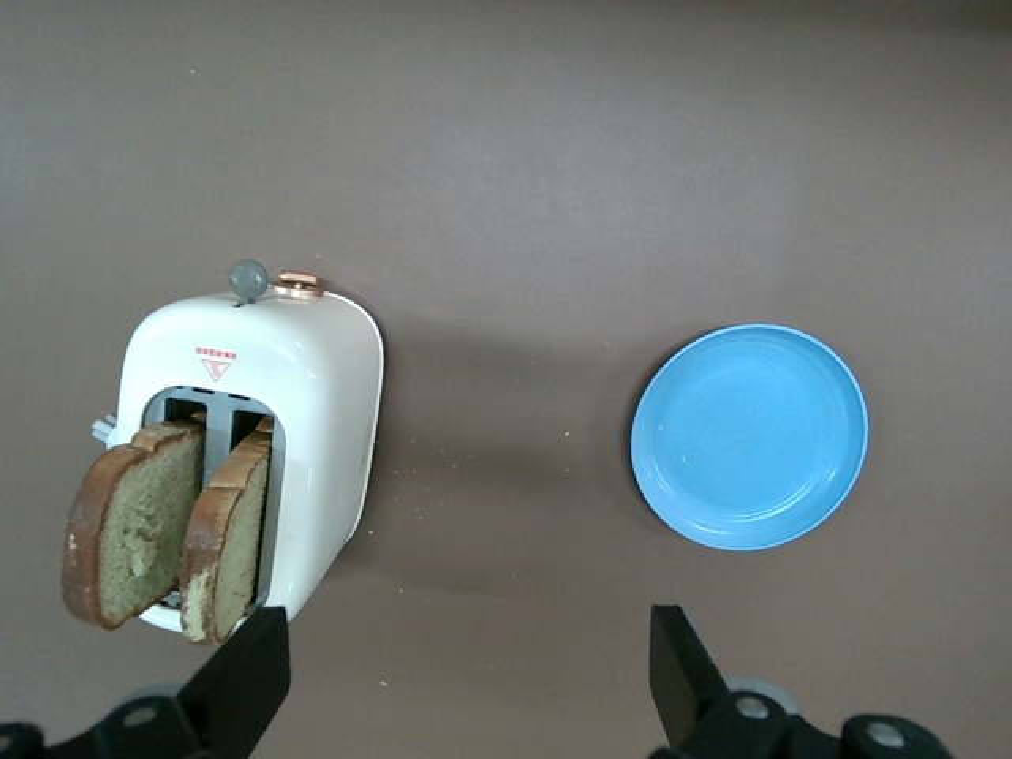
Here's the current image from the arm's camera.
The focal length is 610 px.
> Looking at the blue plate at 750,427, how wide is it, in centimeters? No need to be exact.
20cm.
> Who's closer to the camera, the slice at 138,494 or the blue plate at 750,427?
The slice.
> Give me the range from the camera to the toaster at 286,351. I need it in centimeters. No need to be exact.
36cm.
